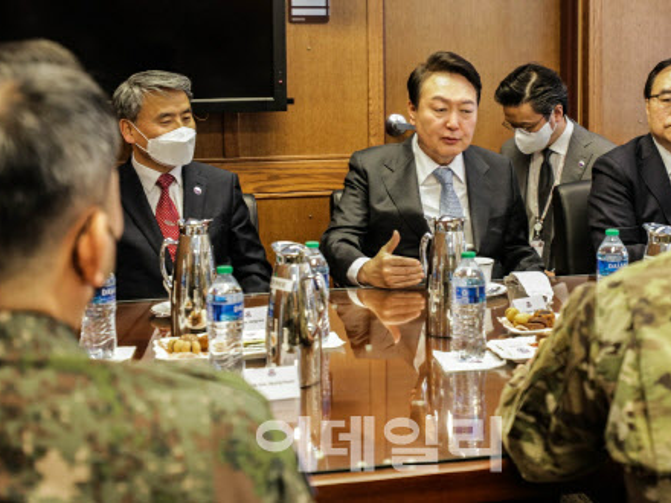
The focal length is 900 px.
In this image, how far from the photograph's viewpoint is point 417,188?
3.18m

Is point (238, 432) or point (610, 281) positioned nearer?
point (238, 432)

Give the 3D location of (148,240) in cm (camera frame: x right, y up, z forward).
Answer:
(-60, 4, 292)

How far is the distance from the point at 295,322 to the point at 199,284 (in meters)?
0.52

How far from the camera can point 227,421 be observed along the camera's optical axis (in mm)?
881

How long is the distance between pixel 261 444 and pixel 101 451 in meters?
0.16

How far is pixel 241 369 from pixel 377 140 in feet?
9.96

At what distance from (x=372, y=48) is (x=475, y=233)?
6.04ft

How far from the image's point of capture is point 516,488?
1.41 meters

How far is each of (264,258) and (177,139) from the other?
50cm

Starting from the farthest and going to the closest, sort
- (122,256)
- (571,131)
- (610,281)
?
(571,131) > (122,256) > (610,281)

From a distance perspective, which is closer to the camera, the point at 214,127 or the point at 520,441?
the point at 520,441

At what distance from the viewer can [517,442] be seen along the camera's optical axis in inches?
54.2

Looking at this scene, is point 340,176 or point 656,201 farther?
point 340,176

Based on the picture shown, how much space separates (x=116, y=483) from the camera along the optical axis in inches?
32.7

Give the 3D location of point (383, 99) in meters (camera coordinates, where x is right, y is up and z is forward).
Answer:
(0.25, 0.79, 4.71)

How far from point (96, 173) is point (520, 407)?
2.49 feet

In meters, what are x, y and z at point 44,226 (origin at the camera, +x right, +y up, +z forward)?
(-0.28, 0.02, 0.89)

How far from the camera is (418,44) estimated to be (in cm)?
485

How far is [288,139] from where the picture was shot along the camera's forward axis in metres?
4.65

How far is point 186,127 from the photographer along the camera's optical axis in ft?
10.3

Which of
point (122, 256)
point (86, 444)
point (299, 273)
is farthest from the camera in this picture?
point (122, 256)

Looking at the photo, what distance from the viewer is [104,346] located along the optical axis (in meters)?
2.01
